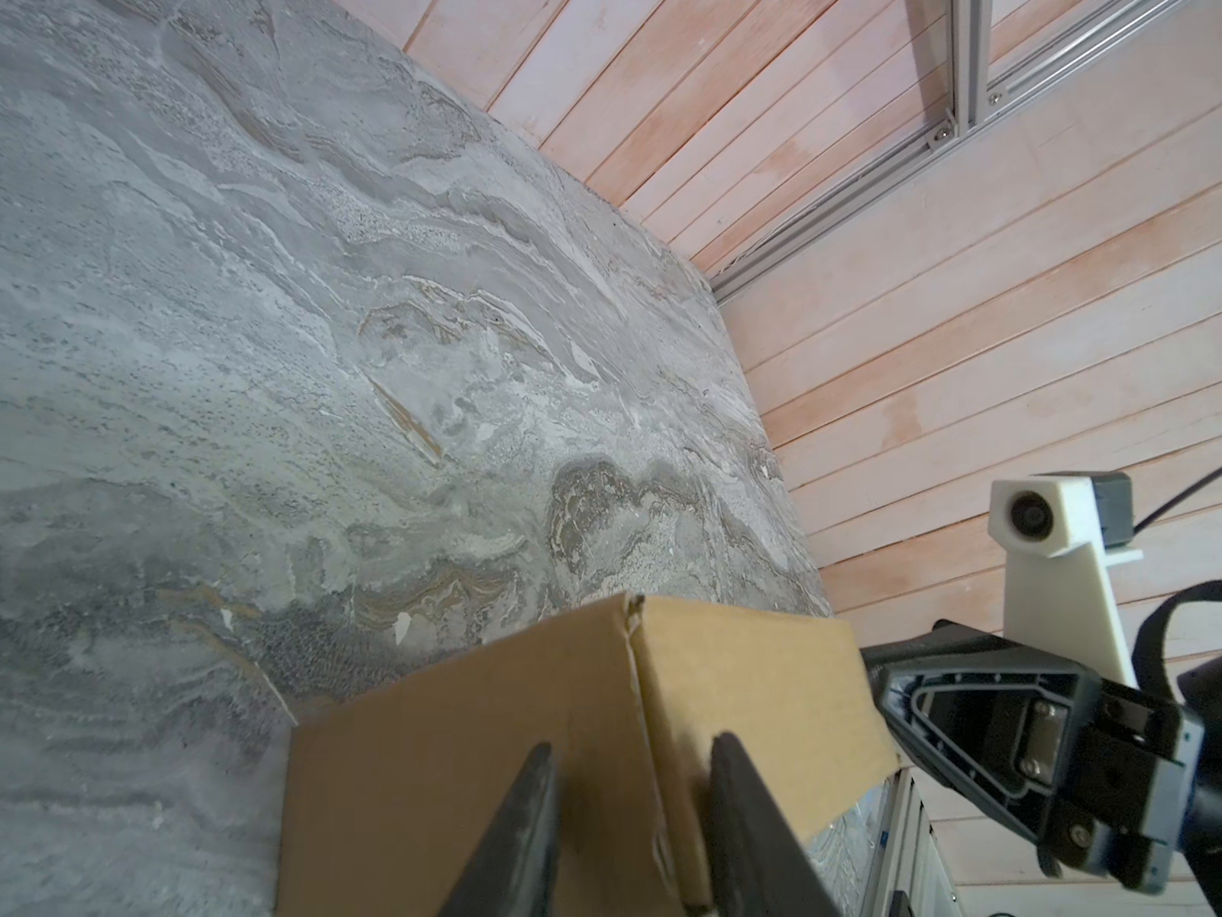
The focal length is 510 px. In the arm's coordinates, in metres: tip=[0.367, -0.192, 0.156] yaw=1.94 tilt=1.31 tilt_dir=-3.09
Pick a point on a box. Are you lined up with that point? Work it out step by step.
Box: at (629, 676)
Going straight down, the gripper lands at: (635, 759)
Error right in the picture ≈ -0.009 m
Error up in the picture ≈ 0.010 m
Picture right, in the arm's axes = (cos(yaw), sin(yaw)) = (cos(1.94), sin(1.94)) = (-0.361, 0.933)
Picture up, in the arm's axes = (-sin(yaw), cos(yaw)) = (-0.933, -0.361)
Move = error right * picture right + error up * picture up = -0.009 * (-0.361, 0.933) + 0.010 * (-0.933, -0.361) = (-0.006, -0.012) m
Target = tip + move = (0.367, -0.192) + (-0.006, -0.012) = (0.361, -0.204) m
Length of the move = sqrt((-0.006)^2 + (-0.012)^2) = 0.013 m
Lined up (within 0.02 m)? 0.013 < 0.02, so yes
